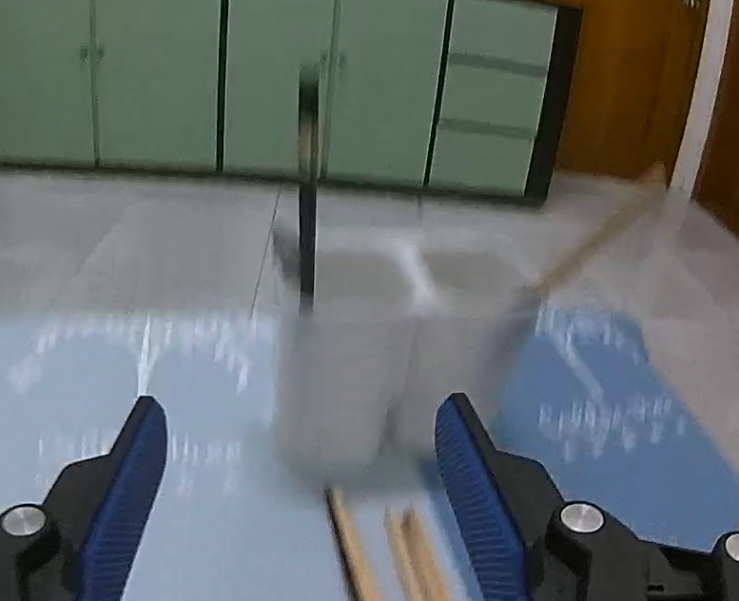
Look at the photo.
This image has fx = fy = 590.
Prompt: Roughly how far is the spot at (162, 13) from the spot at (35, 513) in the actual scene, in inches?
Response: 77.4 inches

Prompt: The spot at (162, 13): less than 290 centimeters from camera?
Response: yep

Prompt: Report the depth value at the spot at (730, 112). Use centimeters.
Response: 233.7 centimeters

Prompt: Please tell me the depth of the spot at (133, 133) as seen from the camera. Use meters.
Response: 1.886 meters

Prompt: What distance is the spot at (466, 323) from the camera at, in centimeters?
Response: 30.8 centimeters

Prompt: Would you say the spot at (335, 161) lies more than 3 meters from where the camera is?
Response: nope

